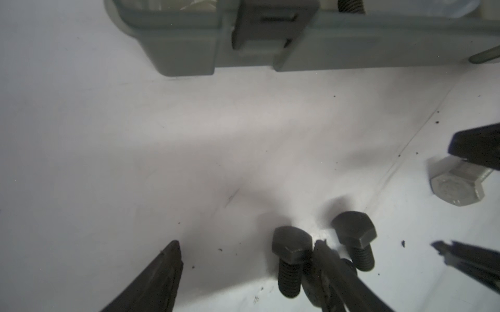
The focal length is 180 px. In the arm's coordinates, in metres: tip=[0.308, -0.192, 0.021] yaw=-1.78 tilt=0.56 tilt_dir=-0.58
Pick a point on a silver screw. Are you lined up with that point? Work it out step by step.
Silver screw: at (450, 181)
Where the gripper would land: (240, 240)
Offset right in the picture ≈ 0.157 m
Offset up in the picture ≈ 0.030 m
Picture right, in the arm's axes = (cos(yaw), sin(yaw)) = (cos(-1.78), sin(-1.78)) = (-0.208, -0.978)
Picture up, in the arm's axes = (-sin(yaw), cos(yaw)) = (0.978, -0.208)
Move = offset right × picture right + offset up × picture up = 0.157 × (-0.208, -0.978) + 0.030 × (0.978, -0.208) = (-0.003, -0.160) m
New position = tip + move = (0.308, -0.192) + (-0.003, -0.160) = (0.305, -0.352) m
Distance to move = √((-0.003)² + (-0.160)²) = 0.160 m
Lined up (within 0.02 m)? 0.160 ≥ 0.02, so no
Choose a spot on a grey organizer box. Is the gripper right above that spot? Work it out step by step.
Grey organizer box: at (185, 39)
Where the gripper would land: (240, 240)
Offset right in the picture ≈ -0.029 m
Offset up in the picture ≈ 0.087 m
Picture right, in the arm's axes = (cos(yaw), sin(yaw)) = (cos(-1.78), sin(-1.78)) = (-0.208, -0.978)
Picture up, in the arm's axes = (-sin(yaw), cos(yaw)) = (0.978, -0.208)
Move = offset right × picture right + offset up × picture up = -0.029 × (-0.208, -0.978) + 0.087 × (0.978, -0.208) = (0.091, 0.010) m
New position = tip + move = (0.308, -0.192) + (0.091, 0.010) = (0.399, -0.182) m
Distance to move = √(0.091² + 0.010²) = 0.092 m
Lined up (within 0.02 m)? 0.092 ≥ 0.02, so no
